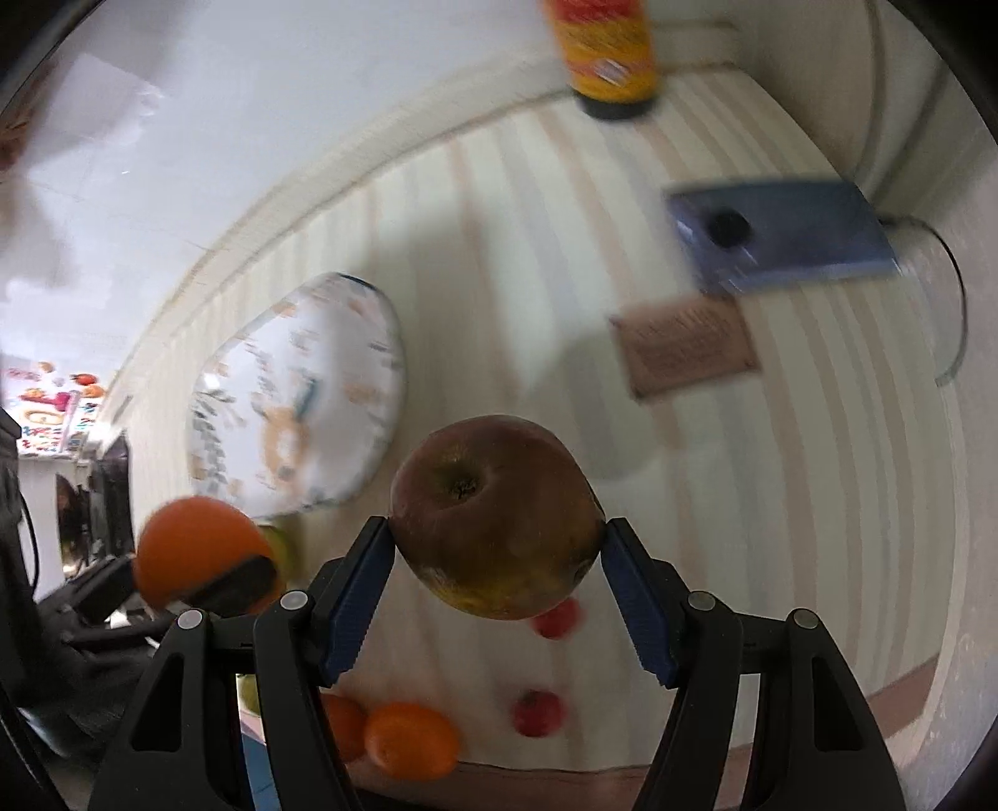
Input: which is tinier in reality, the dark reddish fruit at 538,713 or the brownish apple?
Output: The dark reddish fruit.
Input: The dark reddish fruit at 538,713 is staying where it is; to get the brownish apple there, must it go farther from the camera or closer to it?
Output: Farther.
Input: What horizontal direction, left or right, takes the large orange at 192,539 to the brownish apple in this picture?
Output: Right.
